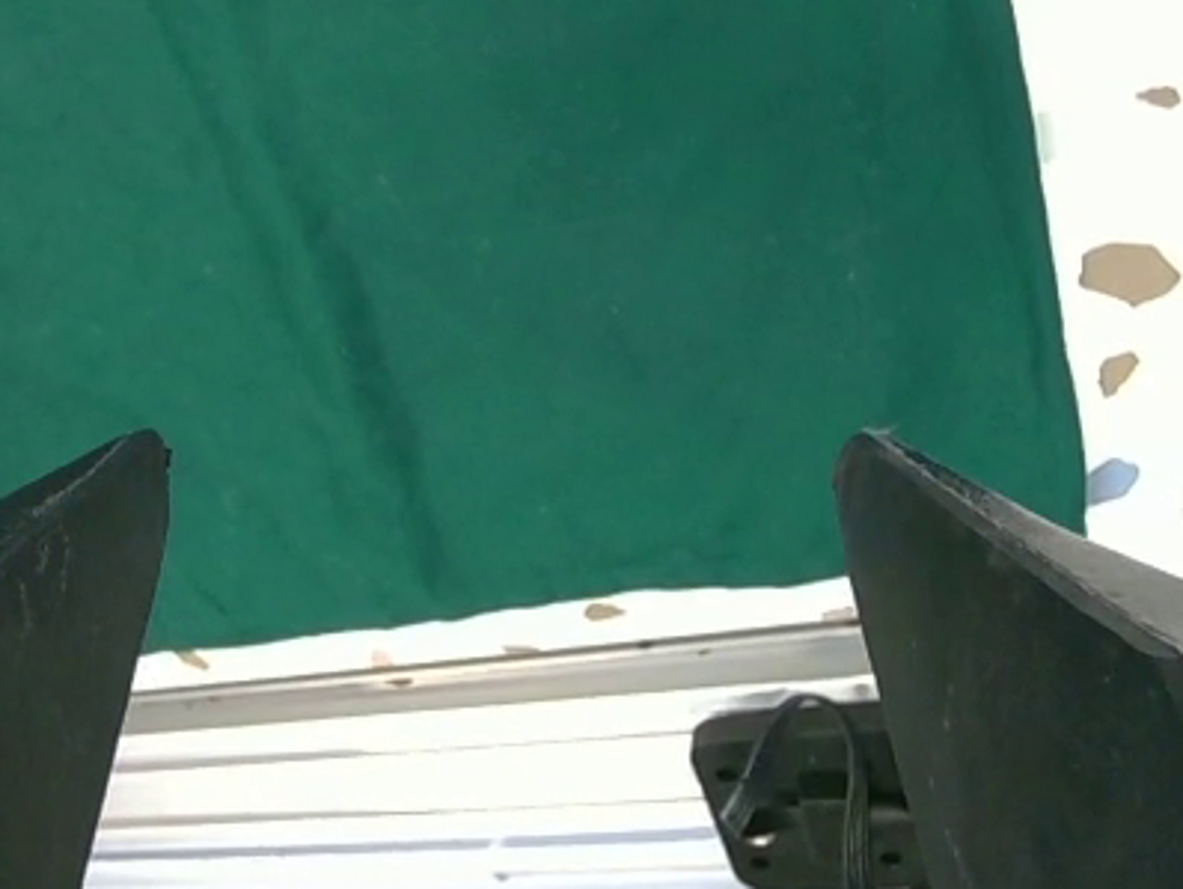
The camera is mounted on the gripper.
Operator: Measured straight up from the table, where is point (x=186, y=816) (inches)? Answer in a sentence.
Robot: Its height is 0.0 in.
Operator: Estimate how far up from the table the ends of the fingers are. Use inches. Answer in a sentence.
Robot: I'd estimate 5.3 in.
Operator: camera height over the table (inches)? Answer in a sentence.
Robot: The camera is at 10.0 in.
